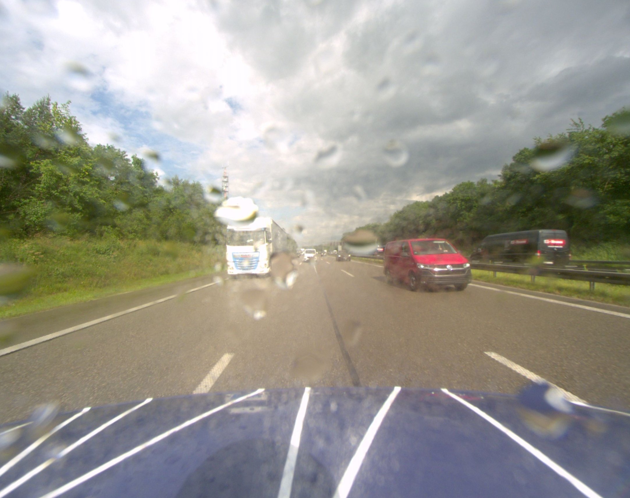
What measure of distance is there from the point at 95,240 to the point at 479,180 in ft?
267

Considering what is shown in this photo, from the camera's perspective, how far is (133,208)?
3058cm

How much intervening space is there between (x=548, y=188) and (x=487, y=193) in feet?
66.6

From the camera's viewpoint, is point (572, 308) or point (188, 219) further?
point (188, 219)

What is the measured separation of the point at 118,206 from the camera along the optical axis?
22.9 meters

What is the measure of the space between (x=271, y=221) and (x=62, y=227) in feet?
44.8

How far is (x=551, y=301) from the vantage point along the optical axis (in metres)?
8.00

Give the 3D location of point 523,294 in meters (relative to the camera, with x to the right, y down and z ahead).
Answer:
(7.13, 1.57, 9.24)

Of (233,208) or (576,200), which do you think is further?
(233,208)

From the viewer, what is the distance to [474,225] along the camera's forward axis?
187 feet

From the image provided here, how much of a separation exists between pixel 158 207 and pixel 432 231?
72.1m

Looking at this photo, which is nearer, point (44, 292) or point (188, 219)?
point (44, 292)

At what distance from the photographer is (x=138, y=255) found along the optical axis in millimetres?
20515

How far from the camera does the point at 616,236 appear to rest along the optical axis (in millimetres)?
12577

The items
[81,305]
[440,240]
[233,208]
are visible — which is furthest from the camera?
[440,240]

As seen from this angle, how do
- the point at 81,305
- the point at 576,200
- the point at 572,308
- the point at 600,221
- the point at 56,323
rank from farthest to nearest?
1. the point at 576,200
2. the point at 600,221
3. the point at 81,305
4. the point at 572,308
5. the point at 56,323

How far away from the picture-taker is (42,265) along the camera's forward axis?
12.2m

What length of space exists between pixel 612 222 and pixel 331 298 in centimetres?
3915

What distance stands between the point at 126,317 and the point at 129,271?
1220cm

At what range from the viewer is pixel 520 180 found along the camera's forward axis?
47.3 meters

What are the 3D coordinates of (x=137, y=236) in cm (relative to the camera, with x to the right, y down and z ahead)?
(-1743, -116, 2557)

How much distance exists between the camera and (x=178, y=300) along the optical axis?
31.6 ft

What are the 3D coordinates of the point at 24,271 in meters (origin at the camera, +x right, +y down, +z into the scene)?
(-12.58, 0.96, 11.09)
